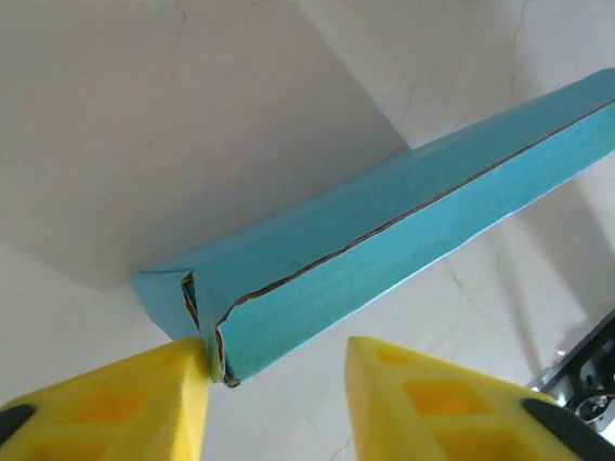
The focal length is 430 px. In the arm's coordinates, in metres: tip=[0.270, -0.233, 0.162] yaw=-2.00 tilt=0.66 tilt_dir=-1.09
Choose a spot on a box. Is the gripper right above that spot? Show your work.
Box: pixel (388, 235)
Going straight down, the gripper lands at: (263, 350)
Error right in the image ≈ 0.038 m
Error up in the image ≈ 0.026 m
Image right, in the arm's axes = (cos(yaw), sin(yaw)) = (cos(-2.00), sin(-2.00)) = (-0.416, -0.909)
Image up, in the arm's axes = (-sin(yaw), cos(yaw)) = (0.909, -0.416)
Move = error right × image right + error up × image up = 0.038 × (-0.416, -0.909) + 0.026 × (0.909, -0.416) = (0.008, -0.045) m
Target = tip + move = (0.270, -0.233) + (0.008, -0.045) = (0.278, -0.278) m
Distance to move = √(0.008² + (-0.045)²) = 0.046 m
Lined up (within 0.02 m)? 0.046 ≥ 0.02, so no
